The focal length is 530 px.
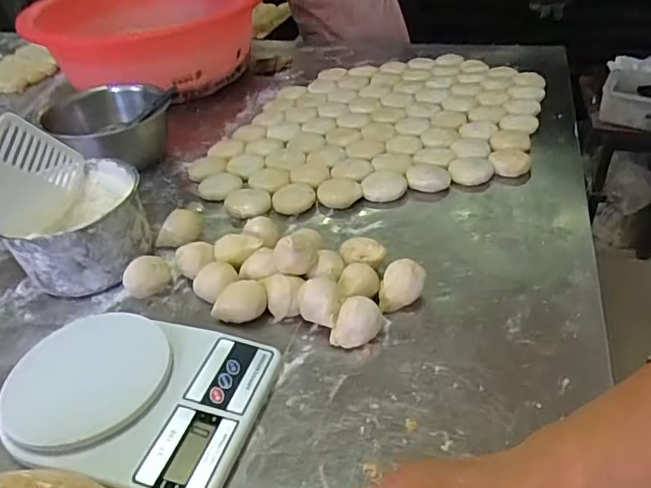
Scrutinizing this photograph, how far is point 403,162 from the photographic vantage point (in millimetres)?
719

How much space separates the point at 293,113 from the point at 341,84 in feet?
0.413

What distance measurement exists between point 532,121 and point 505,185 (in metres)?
0.160

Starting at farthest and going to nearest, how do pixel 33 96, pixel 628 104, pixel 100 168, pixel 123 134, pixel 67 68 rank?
pixel 628 104
pixel 33 96
pixel 67 68
pixel 123 134
pixel 100 168

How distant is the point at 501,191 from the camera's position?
0.670 m

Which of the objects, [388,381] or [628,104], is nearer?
[388,381]

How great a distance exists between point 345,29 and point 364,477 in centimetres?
107.6

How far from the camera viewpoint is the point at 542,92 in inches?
32.85

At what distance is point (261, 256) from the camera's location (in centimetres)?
56.6

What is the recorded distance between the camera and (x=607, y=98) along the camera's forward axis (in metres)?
1.380

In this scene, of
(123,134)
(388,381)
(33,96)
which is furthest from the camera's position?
(33,96)

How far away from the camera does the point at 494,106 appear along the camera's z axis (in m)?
0.805

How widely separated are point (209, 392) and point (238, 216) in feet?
0.896

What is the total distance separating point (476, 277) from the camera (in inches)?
21.64

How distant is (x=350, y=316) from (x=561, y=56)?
2.586ft

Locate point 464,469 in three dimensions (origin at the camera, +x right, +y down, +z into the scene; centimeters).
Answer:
(7.1, 11.5, 26.8)

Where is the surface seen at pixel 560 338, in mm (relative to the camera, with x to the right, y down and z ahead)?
(216, 87, 478)

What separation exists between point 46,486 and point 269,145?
55.8cm

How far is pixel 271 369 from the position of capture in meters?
0.482

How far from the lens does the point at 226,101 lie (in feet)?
3.308

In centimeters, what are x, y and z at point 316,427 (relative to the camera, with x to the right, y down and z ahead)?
(-0.7, 15.3, 44.7)

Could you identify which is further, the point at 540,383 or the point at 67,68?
the point at 67,68
